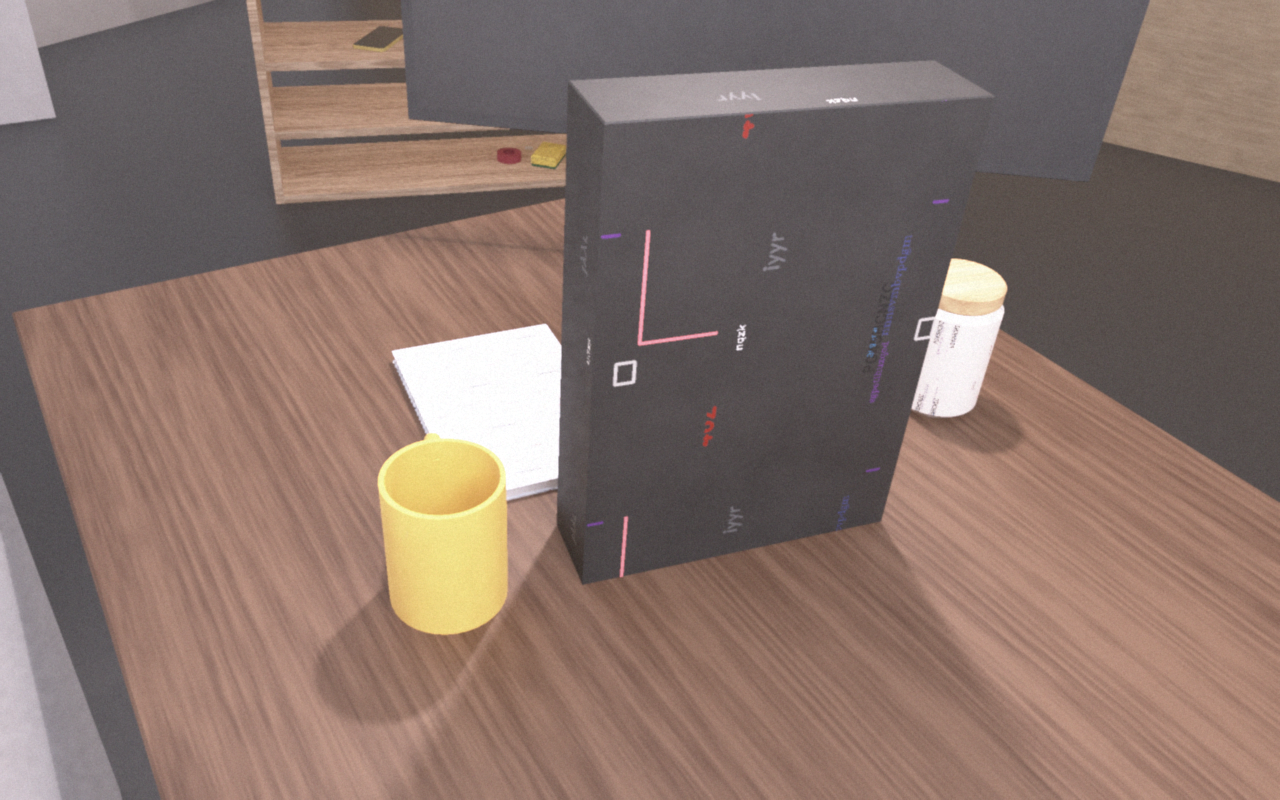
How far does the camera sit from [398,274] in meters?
0.920

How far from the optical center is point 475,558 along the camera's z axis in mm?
569

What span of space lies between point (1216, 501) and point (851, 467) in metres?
0.287

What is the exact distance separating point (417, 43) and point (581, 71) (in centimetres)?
13.7

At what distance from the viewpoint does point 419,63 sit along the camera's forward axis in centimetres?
87.8

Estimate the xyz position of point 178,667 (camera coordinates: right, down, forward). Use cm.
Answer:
(-24.8, 14.4, 56.4)

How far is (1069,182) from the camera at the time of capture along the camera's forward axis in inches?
109.13

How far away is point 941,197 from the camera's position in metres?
0.554

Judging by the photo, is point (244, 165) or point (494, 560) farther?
point (244, 165)

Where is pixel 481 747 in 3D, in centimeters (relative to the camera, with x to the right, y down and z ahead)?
(-8.1, 17.7, 53.6)

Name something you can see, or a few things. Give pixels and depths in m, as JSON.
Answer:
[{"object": "box", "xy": [749, 300], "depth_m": 0.549}, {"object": "mug", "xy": [445, 551], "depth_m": 0.557}]

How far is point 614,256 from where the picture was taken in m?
0.505

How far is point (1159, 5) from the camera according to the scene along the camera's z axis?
2802 mm

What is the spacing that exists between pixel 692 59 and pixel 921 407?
33.8cm

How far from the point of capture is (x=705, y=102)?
0.492 meters

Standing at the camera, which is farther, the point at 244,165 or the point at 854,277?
the point at 244,165

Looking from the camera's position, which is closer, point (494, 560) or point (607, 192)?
point (607, 192)

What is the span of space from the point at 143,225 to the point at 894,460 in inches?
80.32
